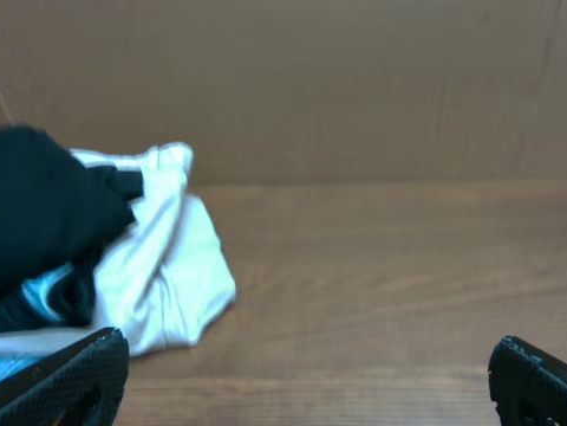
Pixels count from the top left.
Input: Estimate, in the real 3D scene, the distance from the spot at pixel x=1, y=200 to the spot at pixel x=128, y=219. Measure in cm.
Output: about 10 cm
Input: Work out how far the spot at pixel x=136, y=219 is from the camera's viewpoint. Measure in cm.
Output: about 36 cm
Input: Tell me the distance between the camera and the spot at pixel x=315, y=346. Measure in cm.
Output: about 34 cm
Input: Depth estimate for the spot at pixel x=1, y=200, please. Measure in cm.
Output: about 33 cm
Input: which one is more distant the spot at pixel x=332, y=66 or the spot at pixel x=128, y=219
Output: the spot at pixel x=332, y=66
